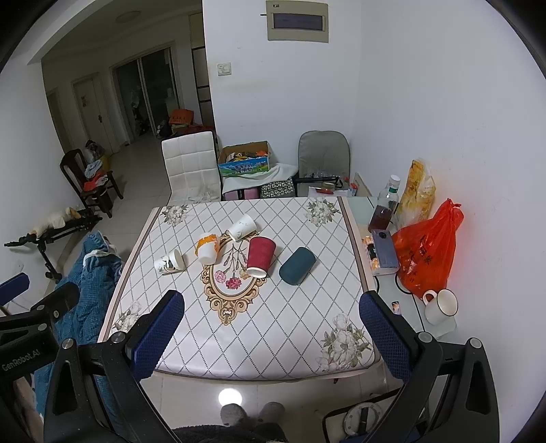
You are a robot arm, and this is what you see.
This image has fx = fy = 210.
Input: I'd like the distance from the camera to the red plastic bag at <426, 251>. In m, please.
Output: 0.513 meters
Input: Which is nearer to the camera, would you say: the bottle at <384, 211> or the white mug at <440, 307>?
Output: The white mug
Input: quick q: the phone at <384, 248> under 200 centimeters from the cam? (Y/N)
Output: Y
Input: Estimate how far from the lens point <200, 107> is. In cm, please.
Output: 353.7 centimeters
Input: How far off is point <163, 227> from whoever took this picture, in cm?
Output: 84.1 centimeters
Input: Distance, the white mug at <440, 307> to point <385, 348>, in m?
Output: 0.610 meters
